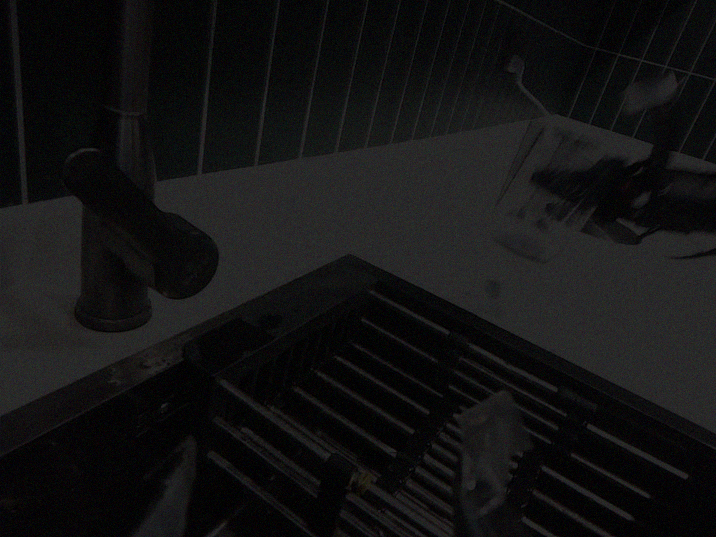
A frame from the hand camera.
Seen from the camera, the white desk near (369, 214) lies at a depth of 659 mm.
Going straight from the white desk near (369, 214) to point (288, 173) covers 133 mm.
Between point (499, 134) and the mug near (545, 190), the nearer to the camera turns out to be the mug near (545, 190).
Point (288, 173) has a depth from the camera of 569 mm.
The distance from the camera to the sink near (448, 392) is 463 mm.
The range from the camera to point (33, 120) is 327 mm.
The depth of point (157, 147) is 421 mm.
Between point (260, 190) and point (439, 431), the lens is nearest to point (439, 431).
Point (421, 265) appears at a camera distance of 559 mm.
